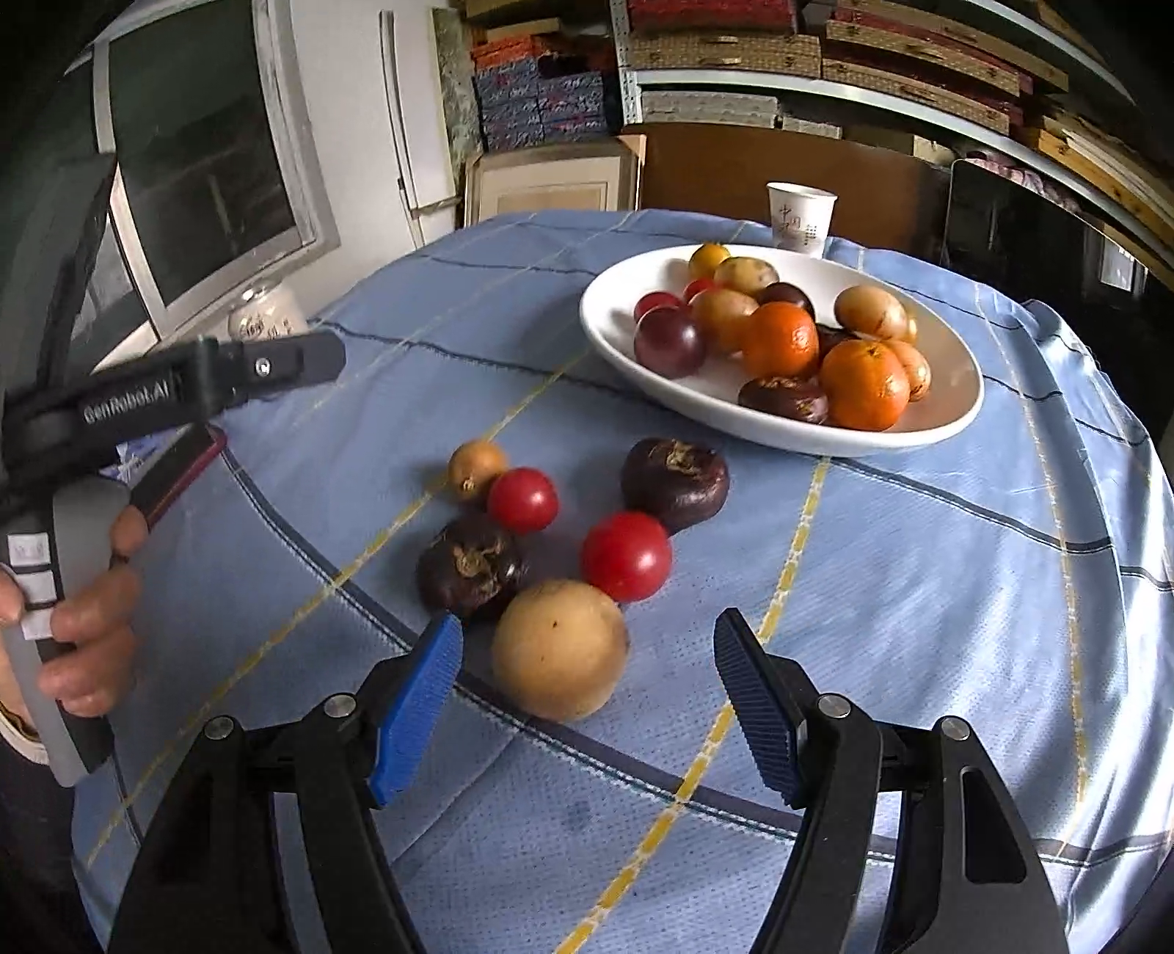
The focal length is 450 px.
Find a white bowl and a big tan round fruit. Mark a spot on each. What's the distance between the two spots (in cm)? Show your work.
White bowl: at (715, 379), depth: about 23.4 cm
Big tan round fruit: at (560, 641), depth: about 12.2 cm
Difference in the image plane: about 13.0 cm
Depth difference = 23.4 - 12.2 = 11.2 cm
Distance = sqrt(difference in the image plane^2 + depth difference^2) = sqrt(13.0^2 + 11.2^2) = 17.2 cm
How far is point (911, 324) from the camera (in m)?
0.225
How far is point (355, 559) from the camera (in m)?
0.185
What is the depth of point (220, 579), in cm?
18.2
